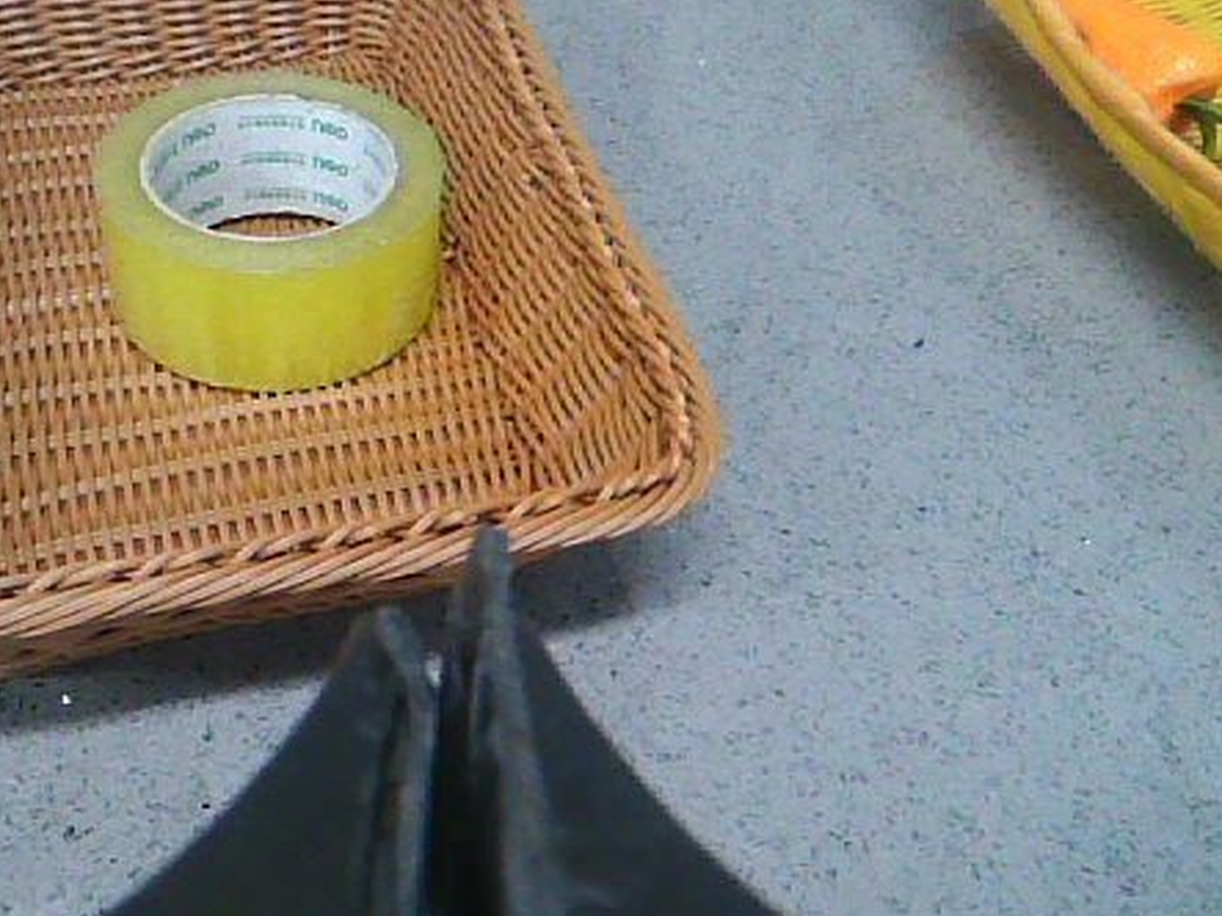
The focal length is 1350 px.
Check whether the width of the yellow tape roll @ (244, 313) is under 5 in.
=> Yes.
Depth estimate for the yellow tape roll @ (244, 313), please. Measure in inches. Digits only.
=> 16
